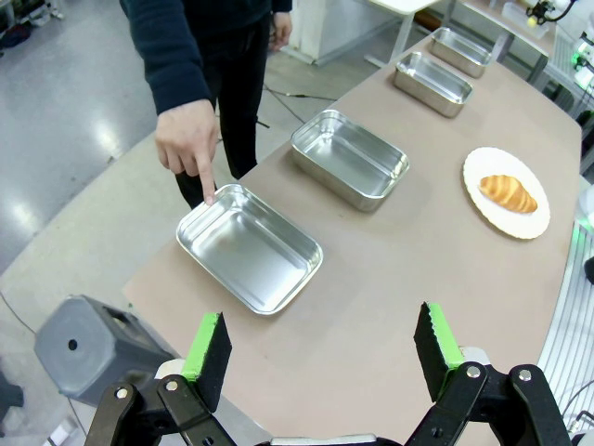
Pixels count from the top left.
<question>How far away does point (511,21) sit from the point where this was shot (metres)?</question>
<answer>1.394</answer>
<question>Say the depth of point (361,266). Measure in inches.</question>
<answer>19.9</answer>
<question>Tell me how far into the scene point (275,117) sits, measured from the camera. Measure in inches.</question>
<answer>73.9</answer>
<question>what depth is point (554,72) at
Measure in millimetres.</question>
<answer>1160</answer>
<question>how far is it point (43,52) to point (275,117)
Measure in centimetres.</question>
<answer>257.7</answer>
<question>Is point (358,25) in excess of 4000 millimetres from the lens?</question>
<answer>no</answer>
